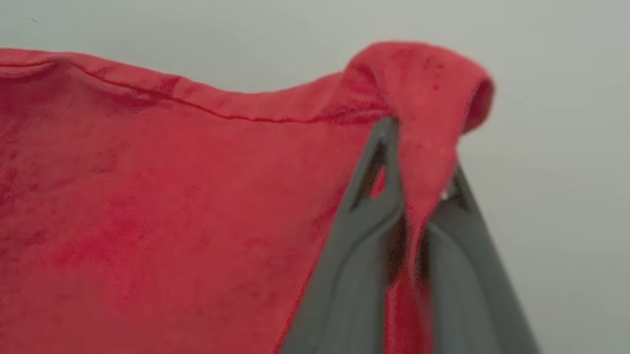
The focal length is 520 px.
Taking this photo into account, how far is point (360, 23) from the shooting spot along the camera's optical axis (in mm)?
409

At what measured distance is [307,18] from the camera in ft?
1.408

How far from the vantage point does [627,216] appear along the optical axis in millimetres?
376

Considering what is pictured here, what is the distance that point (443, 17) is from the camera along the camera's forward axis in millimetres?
375

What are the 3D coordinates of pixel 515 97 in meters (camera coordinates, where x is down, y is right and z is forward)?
(-0.061, 0.156, 0.377)

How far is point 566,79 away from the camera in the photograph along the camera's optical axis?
0.352m

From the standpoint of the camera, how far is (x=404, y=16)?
0.389 meters

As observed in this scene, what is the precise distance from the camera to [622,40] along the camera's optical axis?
1.056 ft

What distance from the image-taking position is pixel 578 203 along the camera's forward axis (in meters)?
0.390

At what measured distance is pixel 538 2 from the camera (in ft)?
1.108
